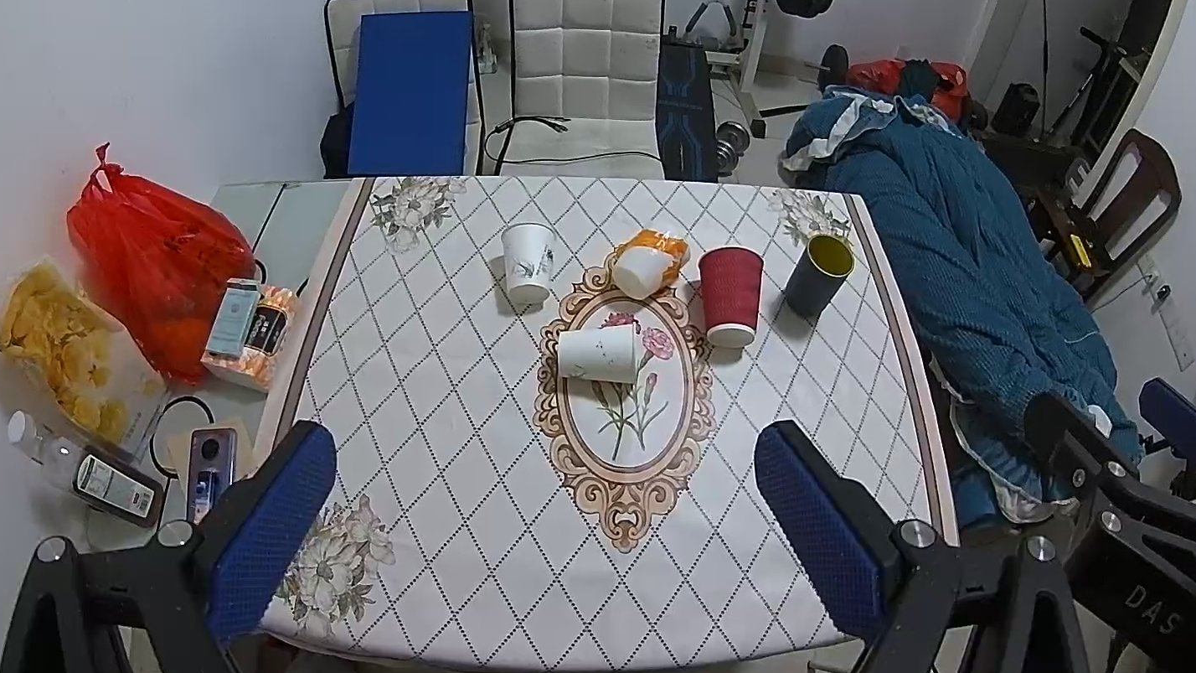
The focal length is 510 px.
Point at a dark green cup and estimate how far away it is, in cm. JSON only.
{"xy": [824, 266], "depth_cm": 59.9}
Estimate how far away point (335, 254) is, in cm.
71.6
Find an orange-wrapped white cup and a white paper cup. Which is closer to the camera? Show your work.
Orange-wrapped white cup: pixel (647, 261), depth ≈ 62.3 cm
White paper cup: pixel (587, 353), depth ≈ 55.5 cm
Depths: 55.5 < 62.3
Closer: white paper cup
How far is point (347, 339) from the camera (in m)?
0.630
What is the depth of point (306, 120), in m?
1.148
